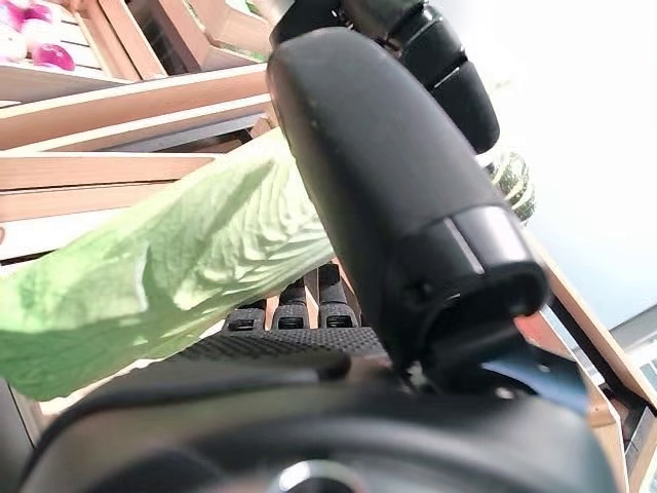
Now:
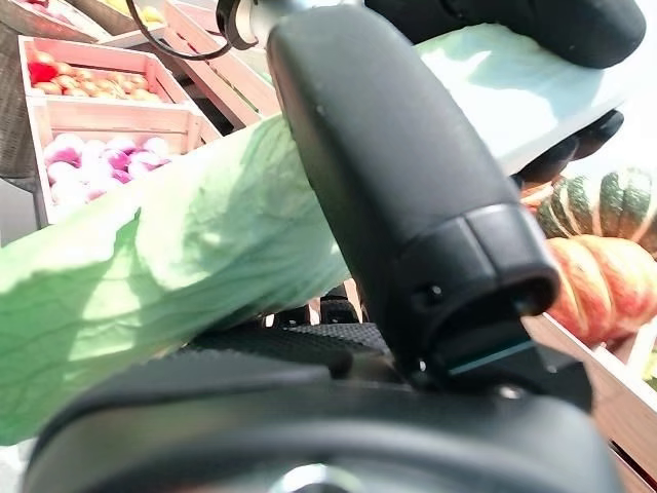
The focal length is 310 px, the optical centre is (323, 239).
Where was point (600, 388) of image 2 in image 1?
hidden
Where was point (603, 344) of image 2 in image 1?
hidden
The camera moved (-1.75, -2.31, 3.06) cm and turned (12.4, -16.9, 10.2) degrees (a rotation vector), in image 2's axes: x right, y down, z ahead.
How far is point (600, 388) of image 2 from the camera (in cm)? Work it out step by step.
Match in image 1: hidden, so can't triangulate
Estimated depth ≈ 33.2 cm
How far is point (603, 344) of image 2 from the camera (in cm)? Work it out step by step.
Match in image 1: hidden, so can't triangulate
Estimated depth ≈ 37.3 cm
